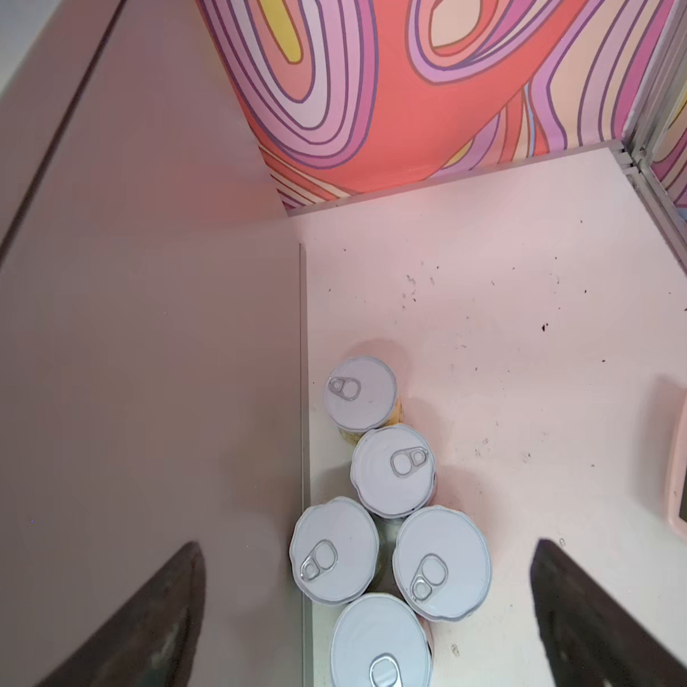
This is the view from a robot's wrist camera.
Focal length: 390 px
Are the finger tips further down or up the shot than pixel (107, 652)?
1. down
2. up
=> 2
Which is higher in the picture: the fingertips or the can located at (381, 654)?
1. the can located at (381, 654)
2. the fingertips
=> 2
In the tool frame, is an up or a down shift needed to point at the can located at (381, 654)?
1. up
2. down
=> 2
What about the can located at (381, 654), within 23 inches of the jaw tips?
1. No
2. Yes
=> 2
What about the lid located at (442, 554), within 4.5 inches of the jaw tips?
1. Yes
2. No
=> 2
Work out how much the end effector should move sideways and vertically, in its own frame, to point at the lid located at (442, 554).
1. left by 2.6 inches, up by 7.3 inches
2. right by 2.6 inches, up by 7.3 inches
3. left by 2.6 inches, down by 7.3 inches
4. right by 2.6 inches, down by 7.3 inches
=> 4
